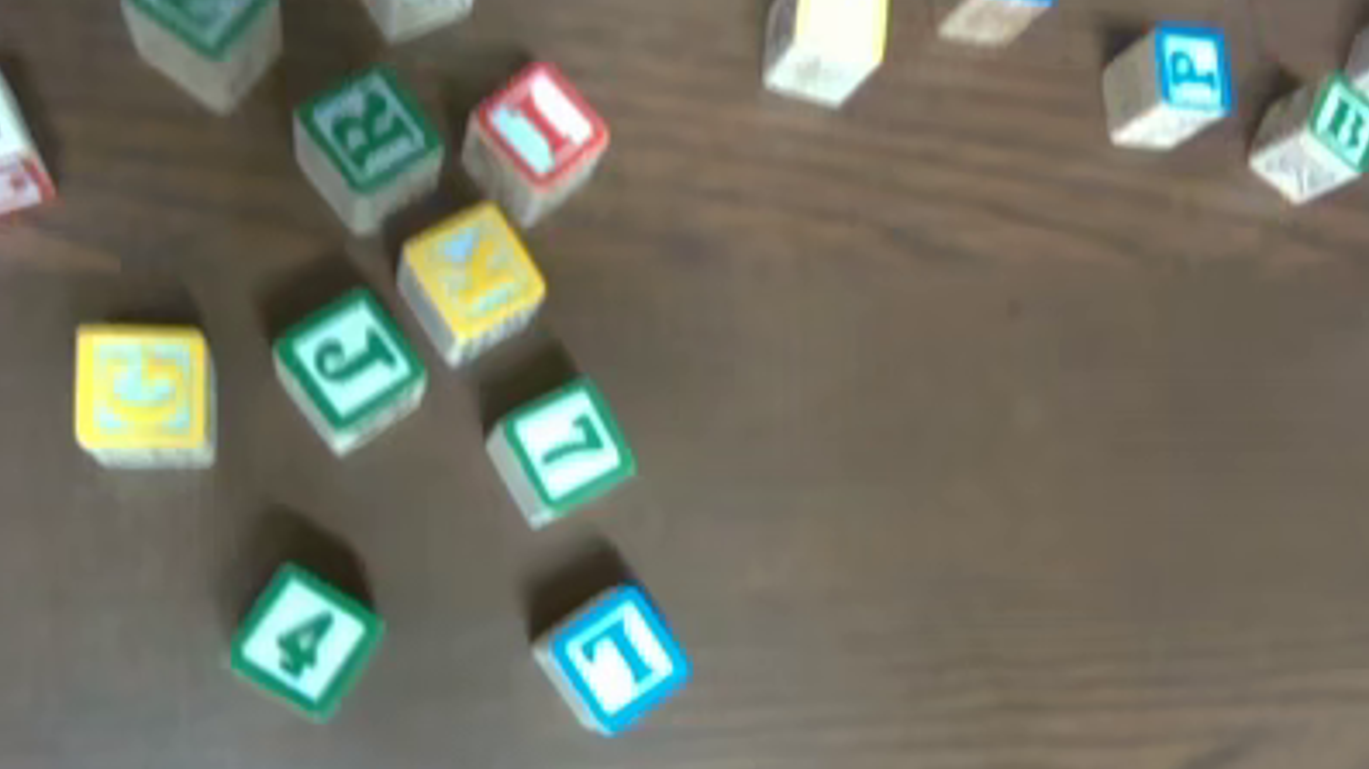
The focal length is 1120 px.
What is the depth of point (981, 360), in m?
0.39
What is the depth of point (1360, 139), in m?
0.41
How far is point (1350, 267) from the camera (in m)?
0.45
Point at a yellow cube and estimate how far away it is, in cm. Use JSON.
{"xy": [139, 363], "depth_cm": 28.2}
